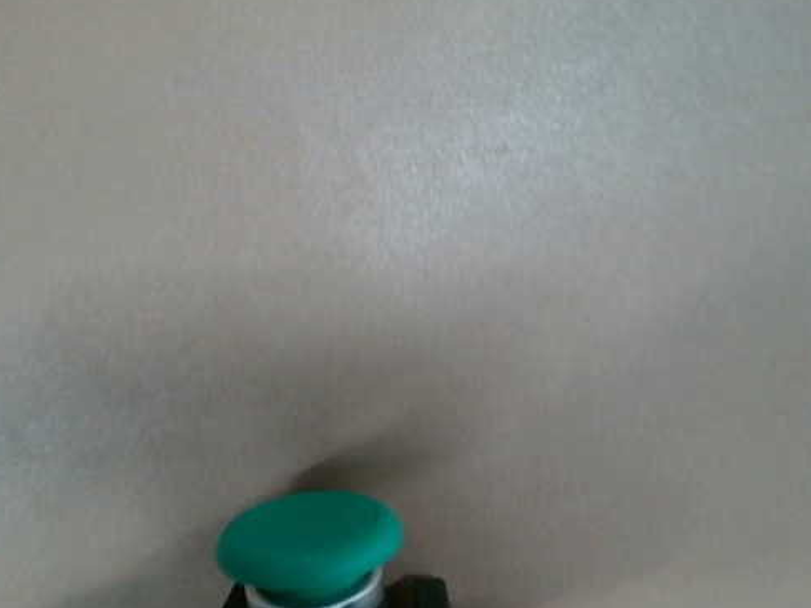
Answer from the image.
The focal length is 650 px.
What would you say the width of the tiny green-capped push button is? In centimetres, please. Roughly is fine. Just the number. -> 4
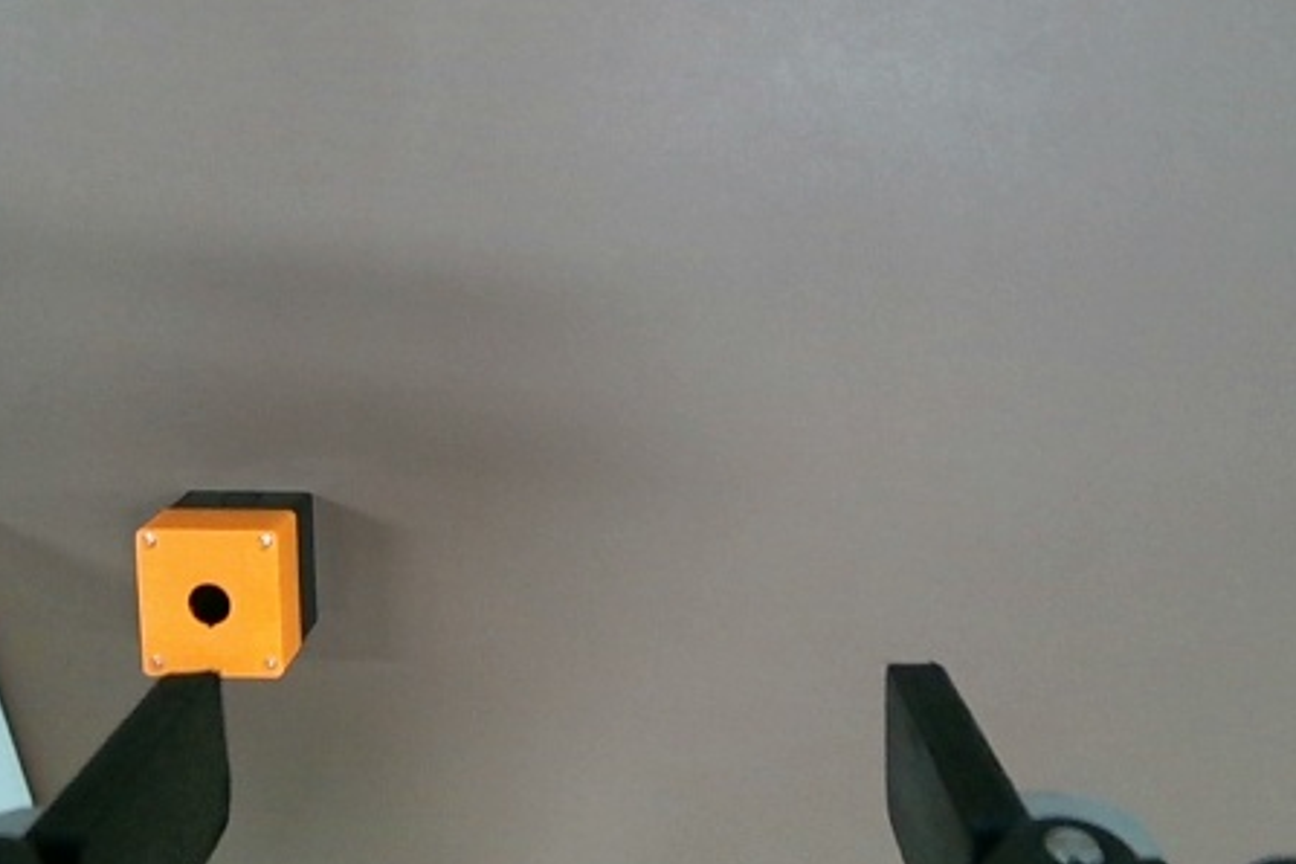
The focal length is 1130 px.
What would you say the width of the orange box is? In centimetres, please. Roughly is fine. Just the number. -> 9
